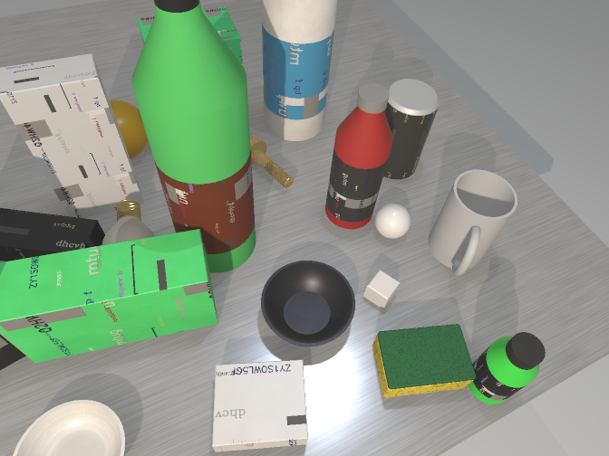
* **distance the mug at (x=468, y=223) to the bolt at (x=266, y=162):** 26.3 cm
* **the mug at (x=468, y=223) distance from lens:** 49.0 cm
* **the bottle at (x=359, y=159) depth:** 48.2 cm
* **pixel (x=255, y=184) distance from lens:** 61.7 cm
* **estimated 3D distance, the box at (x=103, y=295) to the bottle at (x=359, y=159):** 27.3 cm
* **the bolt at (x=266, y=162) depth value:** 60.5 cm
